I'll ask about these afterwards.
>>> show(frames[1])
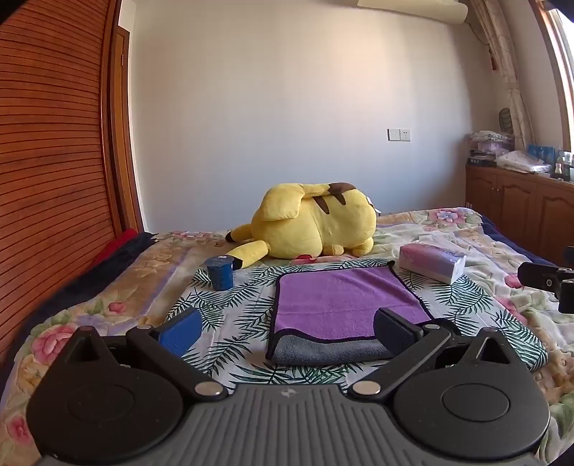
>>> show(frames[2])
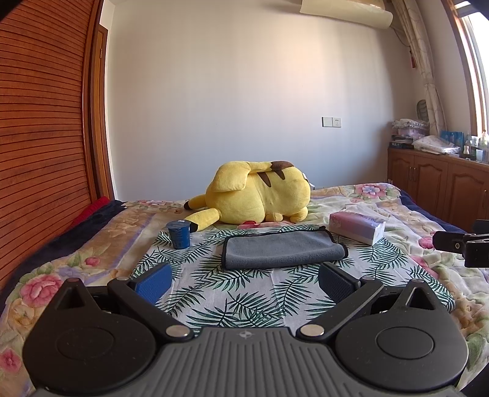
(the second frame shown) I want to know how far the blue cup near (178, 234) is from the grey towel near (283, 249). Roughly 27.4 cm.
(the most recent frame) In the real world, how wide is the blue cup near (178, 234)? I'd say 5.4 cm.
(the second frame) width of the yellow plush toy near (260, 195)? 21.1 cm
